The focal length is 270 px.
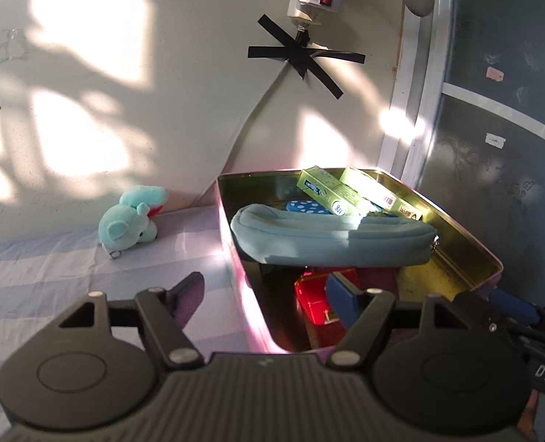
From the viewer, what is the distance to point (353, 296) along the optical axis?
11.2cm

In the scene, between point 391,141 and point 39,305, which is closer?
point 39,305

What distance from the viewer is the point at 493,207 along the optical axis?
375 mm

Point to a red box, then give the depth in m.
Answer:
(318, 301), 0.223 m

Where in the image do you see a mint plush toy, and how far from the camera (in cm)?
(132, 223), 31.1 cm

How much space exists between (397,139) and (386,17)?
0.271 meters

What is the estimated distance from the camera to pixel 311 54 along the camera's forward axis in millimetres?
386

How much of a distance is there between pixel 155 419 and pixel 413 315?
89 mm

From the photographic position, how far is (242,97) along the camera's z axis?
38.4 centimetres

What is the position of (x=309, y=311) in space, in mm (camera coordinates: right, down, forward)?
(31, 76, 219)

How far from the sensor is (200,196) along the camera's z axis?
0.443 m

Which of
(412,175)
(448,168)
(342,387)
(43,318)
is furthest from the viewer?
(412,175)

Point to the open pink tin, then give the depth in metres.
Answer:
(466,242), 0.310 metres

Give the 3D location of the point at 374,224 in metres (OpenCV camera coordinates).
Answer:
(0.106, 0.004, 0.270)

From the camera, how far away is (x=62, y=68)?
0.772 feet

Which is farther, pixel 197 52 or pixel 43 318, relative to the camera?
pixel 197 52

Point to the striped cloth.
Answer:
[50,271]

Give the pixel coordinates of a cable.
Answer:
(244, 123)

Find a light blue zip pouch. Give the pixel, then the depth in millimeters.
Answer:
(330, 237), 244 millimeters

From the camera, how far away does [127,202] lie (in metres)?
0.331

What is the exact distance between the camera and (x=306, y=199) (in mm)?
473

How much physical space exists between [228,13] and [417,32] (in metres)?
0.383

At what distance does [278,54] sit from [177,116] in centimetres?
18.2
